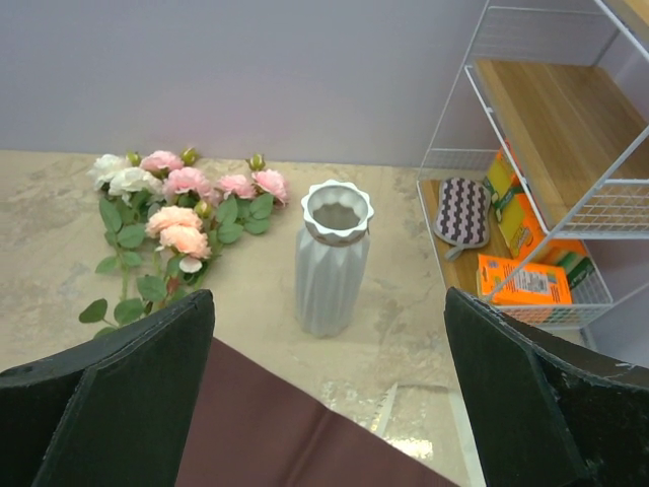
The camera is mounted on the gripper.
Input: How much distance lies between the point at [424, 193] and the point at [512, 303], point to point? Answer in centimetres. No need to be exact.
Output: That's roughly 26 cm.
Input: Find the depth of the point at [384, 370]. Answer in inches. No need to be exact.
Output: Roughly 21 in.
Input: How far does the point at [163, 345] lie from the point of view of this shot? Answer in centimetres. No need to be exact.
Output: Looks like 10 cm.
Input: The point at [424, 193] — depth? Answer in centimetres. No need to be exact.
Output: 72 cm, roughly.
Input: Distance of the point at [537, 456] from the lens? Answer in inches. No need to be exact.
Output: Roughly 3 in from the viewpoint.
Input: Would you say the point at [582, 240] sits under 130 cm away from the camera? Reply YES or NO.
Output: YES
